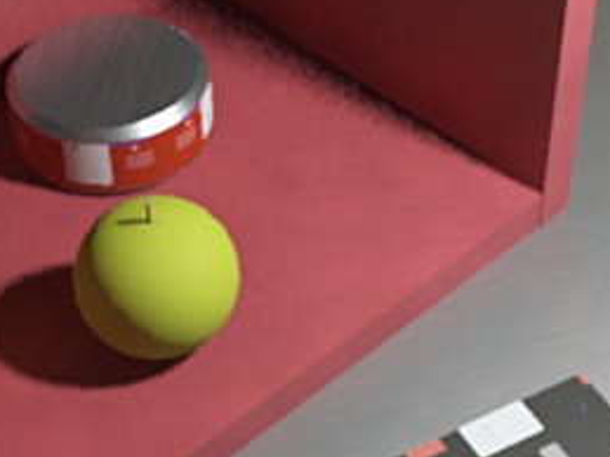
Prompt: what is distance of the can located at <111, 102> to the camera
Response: Seen from the camera, the can located at <111, 102> lies at a depth of 66.6 centimeters.

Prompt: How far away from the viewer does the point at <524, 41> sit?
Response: In this image, the depth of the point at <524, 41> is roughly 63.5 centimeters.

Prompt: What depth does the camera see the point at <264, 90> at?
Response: Seen from the camera, the point at <264, 90> lies at a depth of 72.6 centimeters.

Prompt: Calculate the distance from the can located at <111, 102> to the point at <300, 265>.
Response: The Euclidean distance from the can located at <111, 102> to the point at <300, 265> measures 10.3 centimeters.

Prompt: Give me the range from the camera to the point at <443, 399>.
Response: The camera sees the point at <443, 399> at a depth of 62.0 centimeters.

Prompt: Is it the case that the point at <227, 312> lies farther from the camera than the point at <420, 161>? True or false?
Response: false

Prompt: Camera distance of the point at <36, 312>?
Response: The photo places the point at <36, 312> at a depth of 63.1 centimeters.

